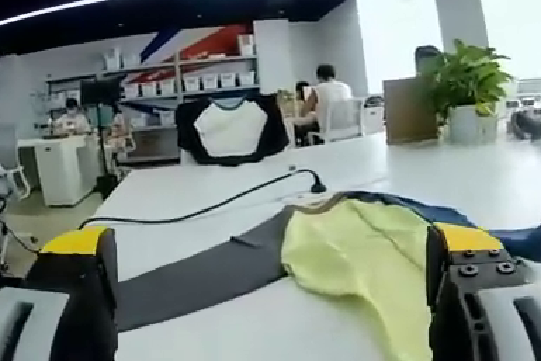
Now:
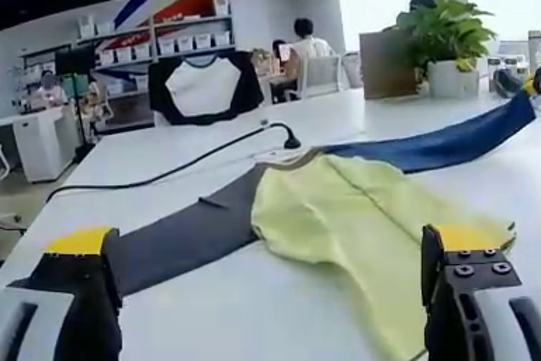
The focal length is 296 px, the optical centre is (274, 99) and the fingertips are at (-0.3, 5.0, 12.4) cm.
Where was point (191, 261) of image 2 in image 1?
[224, 294]
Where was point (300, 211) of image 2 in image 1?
[325, 250]
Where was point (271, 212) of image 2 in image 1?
[299, 251]
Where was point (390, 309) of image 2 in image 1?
[406, 335]
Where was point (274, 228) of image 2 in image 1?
[302, 265]
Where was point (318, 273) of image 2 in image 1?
[342, 306]
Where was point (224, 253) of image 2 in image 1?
[255, 287]
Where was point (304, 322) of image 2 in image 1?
[328, 346]
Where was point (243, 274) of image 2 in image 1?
[271, 306]
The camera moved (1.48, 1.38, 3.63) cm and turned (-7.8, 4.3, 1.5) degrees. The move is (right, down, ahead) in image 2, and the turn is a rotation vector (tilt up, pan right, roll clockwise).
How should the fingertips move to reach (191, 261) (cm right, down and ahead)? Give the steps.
Match in image 1: (224, 294)
Lens distortion: too large to triangulate
Depth ≈ 27.4 cm
Right of the camera ≈ -8.9 cm
Down from the camera ≈ 17.5 cm
From the fingertips = (right, down, depth) - fingertips = (-8.9, 17.5, 27.4) - (-0.3, 5.0, 12.4) = (-8.6, 12.5, 15.0) cm
If I closed now, would that point be between the fingertips? no
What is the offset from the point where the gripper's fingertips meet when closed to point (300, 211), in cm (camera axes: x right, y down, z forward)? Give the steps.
Match in image 1: (325, 250)
Lens distortion: too large to triangulate
Depth ≈ 34.6 cm
Right of the camera ≈ 3.2 cm
Down from the camera ≈ 13.9 cm
From the fingertips = (right, down, depth) - fingertips = (3.2, 13.9, 34.6) - (-0.3, 5.0, 12.4) = (3.5, 8.9, 22.2) cm
If I closed now, would that point be between the fingertips? no
